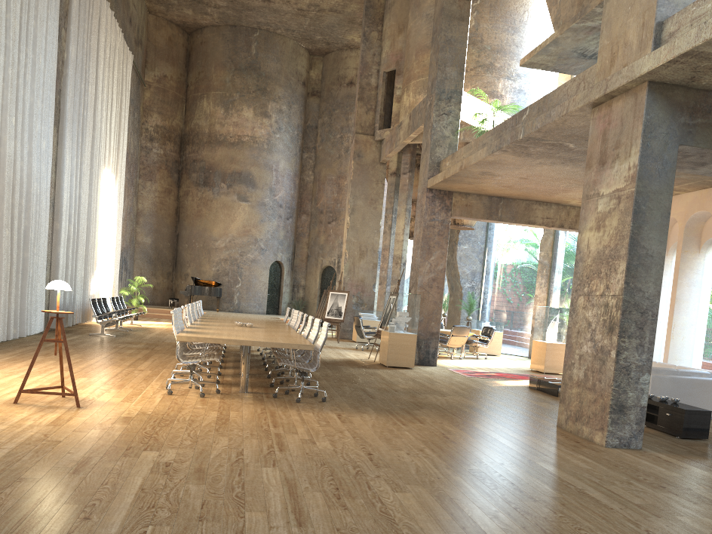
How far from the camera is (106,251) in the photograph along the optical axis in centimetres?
2029

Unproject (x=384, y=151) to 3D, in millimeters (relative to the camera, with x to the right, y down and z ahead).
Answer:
(878, -3531, 21079)

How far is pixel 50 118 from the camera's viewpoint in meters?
14.0

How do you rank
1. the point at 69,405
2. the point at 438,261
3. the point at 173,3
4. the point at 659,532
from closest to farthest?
the point at 659,532 → the point at 69,405 → the point at 438,261 → the point at 173,3

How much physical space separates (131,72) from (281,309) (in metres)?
10.5

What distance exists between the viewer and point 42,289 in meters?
14.0

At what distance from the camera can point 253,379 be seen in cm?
993

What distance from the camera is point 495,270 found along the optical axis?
119 ft

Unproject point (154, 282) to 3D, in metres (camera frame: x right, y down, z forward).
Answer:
(-8.20, 0.65, 27.29)

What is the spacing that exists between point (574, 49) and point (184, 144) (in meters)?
19.5

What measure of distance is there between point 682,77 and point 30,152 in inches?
433

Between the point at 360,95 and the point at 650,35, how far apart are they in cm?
1508

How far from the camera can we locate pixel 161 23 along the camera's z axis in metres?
27.4

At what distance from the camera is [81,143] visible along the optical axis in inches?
658

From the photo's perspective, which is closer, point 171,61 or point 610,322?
point 610,322

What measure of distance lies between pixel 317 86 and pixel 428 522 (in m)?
27.6

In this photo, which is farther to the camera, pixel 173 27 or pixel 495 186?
pixel 173 27

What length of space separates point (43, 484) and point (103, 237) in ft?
54.9

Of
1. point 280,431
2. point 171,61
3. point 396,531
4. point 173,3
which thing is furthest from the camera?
point 171,61

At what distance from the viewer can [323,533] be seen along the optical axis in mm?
3671

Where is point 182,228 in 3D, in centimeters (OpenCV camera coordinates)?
(-717, -154, 2799)

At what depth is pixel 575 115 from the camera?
27.8 feet

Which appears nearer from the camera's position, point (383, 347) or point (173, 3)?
point (383, 347)
